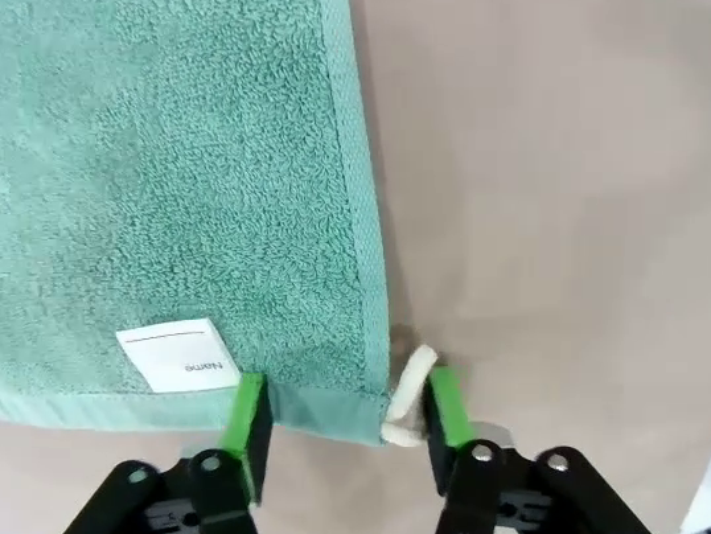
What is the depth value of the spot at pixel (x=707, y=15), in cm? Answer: Somewhere near 11.0 cm.
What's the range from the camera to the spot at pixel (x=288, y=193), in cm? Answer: Looks like 13.0 cm.
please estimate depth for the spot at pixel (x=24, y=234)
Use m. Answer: It's 0.134 m away.
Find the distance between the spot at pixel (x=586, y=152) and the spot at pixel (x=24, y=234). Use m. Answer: Looks like 0.180 m.
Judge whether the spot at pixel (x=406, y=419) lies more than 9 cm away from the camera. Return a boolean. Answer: True
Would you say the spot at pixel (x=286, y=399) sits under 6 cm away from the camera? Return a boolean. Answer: False
